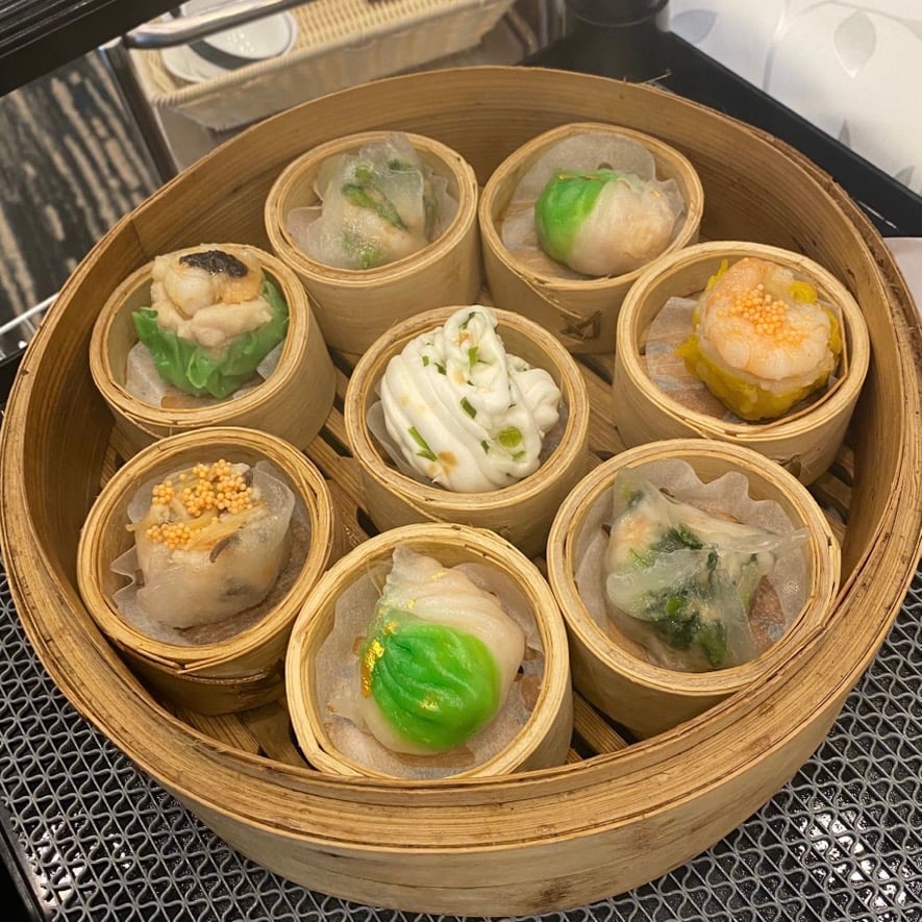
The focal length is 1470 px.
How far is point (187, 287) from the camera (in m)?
0.442
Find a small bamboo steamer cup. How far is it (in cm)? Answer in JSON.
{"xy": [620, 655], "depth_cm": 37.6}
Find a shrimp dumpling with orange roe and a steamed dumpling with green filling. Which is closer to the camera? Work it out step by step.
Shrimp dumpling with orange roe: pixel (762, 340), depth ≈ 41.3 cm
Steamed dumpling with green filling: pixel (435, 658), depth ≈ 37.0 cm
Depths: 37.0 < 41.3
Closer to the camera: steamed dumpling with green filling
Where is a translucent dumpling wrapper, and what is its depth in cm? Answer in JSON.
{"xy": [686, 576], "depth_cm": 38.5}
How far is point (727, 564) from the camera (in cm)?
38.7
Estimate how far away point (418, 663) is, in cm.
37.1
